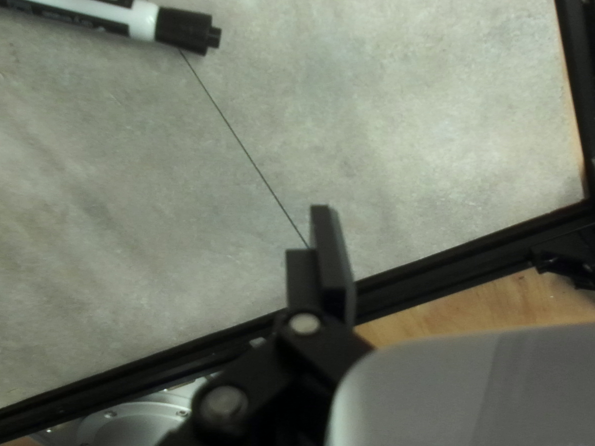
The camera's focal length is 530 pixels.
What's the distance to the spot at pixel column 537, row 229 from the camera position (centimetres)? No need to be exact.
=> 30
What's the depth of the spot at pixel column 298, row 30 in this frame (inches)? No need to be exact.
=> 9
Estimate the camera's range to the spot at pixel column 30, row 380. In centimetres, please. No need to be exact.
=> 37
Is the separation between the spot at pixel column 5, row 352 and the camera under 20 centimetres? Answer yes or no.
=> No
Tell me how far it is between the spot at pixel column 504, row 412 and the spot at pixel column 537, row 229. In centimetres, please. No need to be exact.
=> 25
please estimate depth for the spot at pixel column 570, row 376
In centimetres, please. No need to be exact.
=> 7
